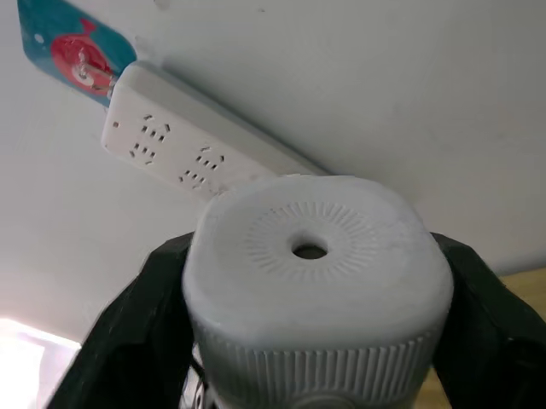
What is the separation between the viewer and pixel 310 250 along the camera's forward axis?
0.081 meters

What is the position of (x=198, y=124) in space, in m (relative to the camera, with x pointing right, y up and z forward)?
(-0.051, 0.053, 0.227)

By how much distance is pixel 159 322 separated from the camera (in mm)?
60

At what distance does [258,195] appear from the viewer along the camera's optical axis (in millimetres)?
87

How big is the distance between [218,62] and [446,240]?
0.188 meters

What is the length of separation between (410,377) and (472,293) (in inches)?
0.81

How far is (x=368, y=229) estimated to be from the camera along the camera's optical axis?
77mm

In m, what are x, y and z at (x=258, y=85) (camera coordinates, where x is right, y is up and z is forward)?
(-0.010, 0.080, 0.227)

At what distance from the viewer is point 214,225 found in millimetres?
77

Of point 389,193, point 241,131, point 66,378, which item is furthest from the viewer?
point 241,131

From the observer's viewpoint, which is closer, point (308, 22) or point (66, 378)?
point (66, 378)

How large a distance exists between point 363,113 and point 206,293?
0.642 ft

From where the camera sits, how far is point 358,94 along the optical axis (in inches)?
8.48

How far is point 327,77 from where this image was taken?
0.211 metres

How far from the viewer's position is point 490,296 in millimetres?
63

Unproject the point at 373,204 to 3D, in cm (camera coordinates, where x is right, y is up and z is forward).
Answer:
(2.5, 0.0, 8.4)

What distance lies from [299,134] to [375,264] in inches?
7.69

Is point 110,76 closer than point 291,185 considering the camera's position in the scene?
No

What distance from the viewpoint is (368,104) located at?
22.0cm

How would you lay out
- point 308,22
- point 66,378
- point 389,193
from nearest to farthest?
point 66,378 < point 389,193 < point 308,22

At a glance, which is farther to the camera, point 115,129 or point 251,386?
point 115,129

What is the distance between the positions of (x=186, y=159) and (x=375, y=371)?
21.3cm

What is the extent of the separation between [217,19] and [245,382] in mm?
197
